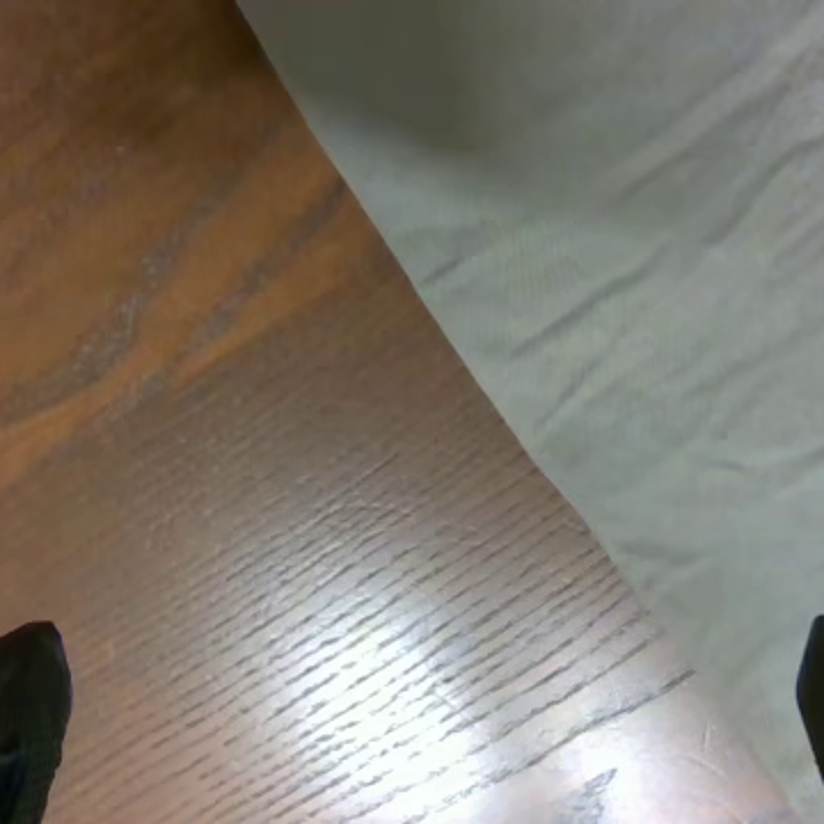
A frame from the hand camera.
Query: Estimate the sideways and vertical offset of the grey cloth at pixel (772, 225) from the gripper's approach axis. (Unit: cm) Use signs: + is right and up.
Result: +8.8, +3.5
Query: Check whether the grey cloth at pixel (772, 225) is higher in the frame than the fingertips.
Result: yes
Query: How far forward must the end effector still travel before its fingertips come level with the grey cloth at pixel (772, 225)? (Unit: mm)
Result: 123
